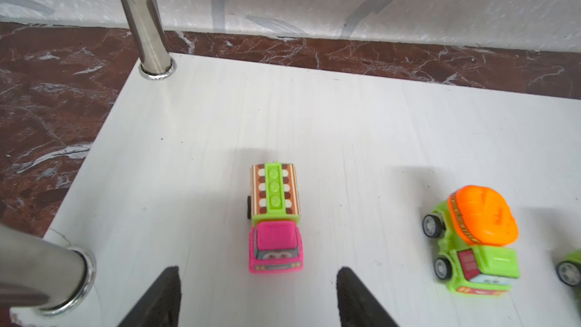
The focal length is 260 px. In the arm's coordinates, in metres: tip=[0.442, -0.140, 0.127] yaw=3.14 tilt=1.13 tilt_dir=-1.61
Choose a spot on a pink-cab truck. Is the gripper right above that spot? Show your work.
Pink-cab truck: at (274, 239)
Going straight down, the gripper lands at: (252, 304)
Error right in the picture ≈ 0.010 m
Error up in the picture ≈ 0.022 m
Picture right, in the arm's axes = (cos(yaw), sin(yaw)) = (cos(3.14), sin(3.14)) = (-1.000, 0.002)
Picture up, in the arm's axes = (-sin(yaw), cos(yaw)) = (-0.002, -1.000)
Move = error right × picture right + error up × picture up = 0.010 × (-1.000, 0.002) + 0.022 × (-0.002, -1.000) = (-0.010, -0.022) m
Goal = tip + move = (0.442, -0.140) + (-0.010, -0.022) = (0.432, -0.162) m
Length of the move = √((-0.010)² + (-0.022)²) = 0.024 m
Lined up (within 0.02 m)? 0.024 ≥ 0.02, so no
